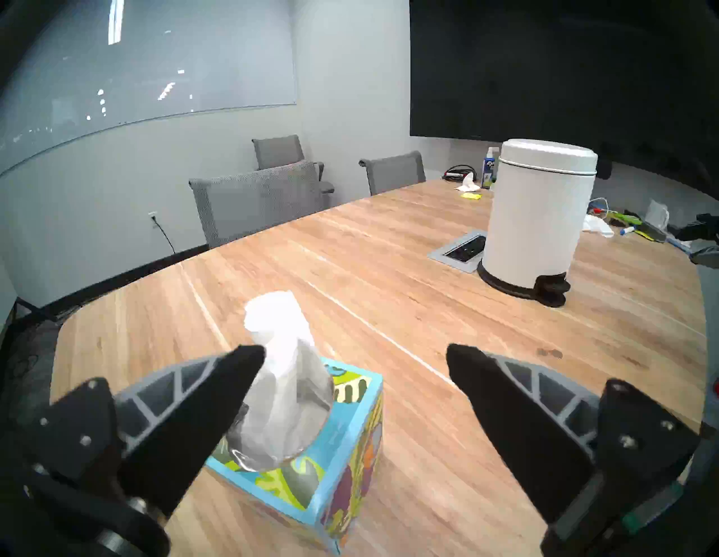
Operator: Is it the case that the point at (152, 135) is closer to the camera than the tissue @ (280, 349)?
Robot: No.
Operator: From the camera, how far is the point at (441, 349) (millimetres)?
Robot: Around 397 mm.
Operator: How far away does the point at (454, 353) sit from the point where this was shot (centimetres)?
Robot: Around 10.2 cm.
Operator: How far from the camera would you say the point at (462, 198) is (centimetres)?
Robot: Around 108.9 cm.
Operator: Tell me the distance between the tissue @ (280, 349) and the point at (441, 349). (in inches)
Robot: Around 12.4 in.
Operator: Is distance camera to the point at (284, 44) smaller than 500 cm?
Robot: Yes.
